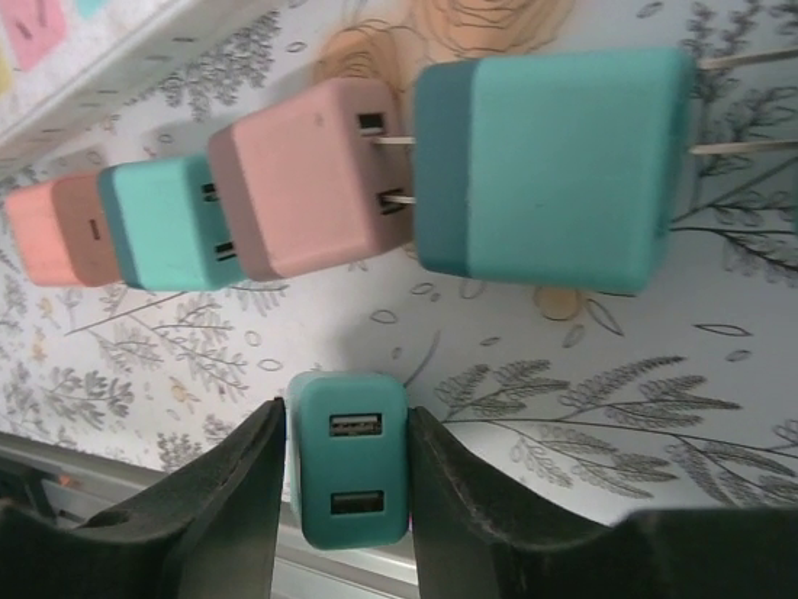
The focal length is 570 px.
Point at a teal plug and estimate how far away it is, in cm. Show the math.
Location: (350, 479)
Endpoints: (346, 374), (350, 548)
Size in pixels = √((350 − 346)² + (548 − 374)²) = 174 px
Actual size ≈ 4.0 cm
Depth = focal length × actual size ÷ size in pixels = 570 × 4.0 ÷ 174 = 13.1 cm
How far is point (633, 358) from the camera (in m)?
0.13
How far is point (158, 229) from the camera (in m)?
0.17
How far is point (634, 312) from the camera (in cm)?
12.3
